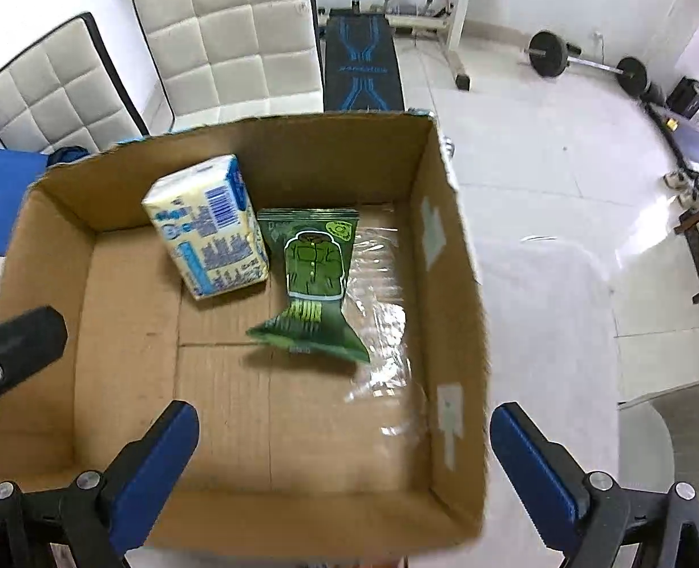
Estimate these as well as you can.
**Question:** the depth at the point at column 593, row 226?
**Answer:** 113.2cm

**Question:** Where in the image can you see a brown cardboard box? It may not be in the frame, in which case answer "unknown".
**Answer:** column 455, row 350

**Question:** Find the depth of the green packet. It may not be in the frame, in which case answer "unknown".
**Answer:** 21.5cm

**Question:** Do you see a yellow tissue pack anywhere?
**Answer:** yes

